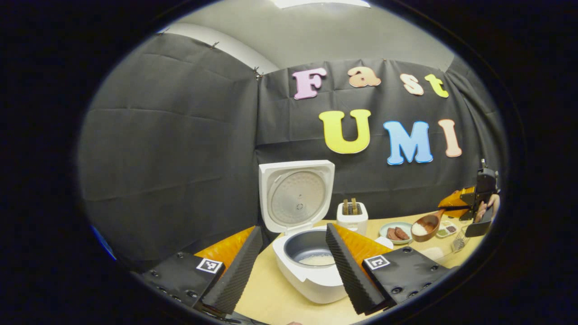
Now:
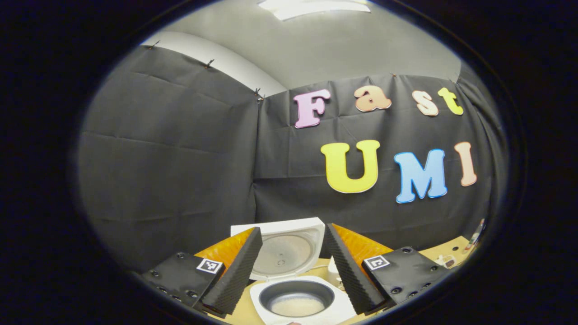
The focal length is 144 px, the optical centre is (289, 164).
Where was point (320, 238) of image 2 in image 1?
[331, 181]
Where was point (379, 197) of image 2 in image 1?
[372, 158]
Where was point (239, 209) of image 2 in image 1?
[244, 174]
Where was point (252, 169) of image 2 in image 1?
[254, 137]
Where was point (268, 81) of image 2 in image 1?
[264, 62]
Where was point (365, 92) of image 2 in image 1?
[358, 71]
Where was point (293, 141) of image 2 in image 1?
[293, 110]
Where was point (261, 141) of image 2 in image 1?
[262, 113]
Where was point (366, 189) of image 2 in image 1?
[360, 150]
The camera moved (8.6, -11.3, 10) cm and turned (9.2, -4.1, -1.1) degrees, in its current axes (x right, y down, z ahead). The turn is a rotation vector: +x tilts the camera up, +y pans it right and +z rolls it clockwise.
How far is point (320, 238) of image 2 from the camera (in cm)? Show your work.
Same point in image 1: (331, 181)
Lens distortion: too large to triangulate
Depth by eye ≈ 35.9 cm
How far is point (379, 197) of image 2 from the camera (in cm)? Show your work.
Same point in image 1: (372, 158)
Lens distortion: too large to triangulate
Depth by eye ≈ 66.4 cm
